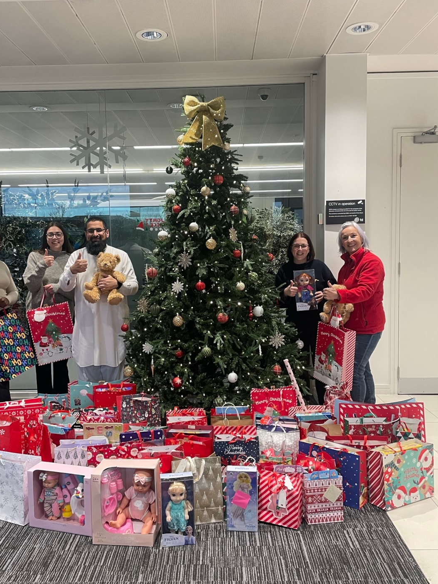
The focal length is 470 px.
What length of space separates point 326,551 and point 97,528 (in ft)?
3.67

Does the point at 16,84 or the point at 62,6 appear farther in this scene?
the point at 16,84

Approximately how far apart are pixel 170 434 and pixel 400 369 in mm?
2787

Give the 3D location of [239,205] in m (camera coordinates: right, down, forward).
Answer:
(0.15, -0.65, 3.52)

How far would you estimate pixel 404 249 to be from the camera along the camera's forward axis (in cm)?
461

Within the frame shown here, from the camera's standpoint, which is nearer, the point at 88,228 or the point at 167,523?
the point at 167,523

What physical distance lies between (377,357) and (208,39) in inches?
129

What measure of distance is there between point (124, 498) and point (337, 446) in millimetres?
1205

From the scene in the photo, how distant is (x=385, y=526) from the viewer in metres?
2.49

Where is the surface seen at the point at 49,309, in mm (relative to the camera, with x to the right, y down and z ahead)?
(-1307, 133, 3576)

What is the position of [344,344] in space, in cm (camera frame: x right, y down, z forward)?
(88, 37, 334)

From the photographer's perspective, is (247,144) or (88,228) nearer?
(88,228)

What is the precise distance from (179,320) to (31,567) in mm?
1623

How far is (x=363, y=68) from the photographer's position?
13.5ft

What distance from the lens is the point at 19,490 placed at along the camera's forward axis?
2.49m

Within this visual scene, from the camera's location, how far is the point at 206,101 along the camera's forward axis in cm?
456

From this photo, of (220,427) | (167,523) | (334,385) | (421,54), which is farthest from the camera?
(421,54)

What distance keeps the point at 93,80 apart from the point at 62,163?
0.84 meters

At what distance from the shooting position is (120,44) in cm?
384

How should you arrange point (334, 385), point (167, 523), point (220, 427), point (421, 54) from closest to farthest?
point (167, 523)
point (220, 427)
point (334, 385)
point (421, 54)

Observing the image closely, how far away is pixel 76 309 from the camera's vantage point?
3518mm

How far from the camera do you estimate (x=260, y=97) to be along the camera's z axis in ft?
14.7

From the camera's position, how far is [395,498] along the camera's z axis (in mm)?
2679
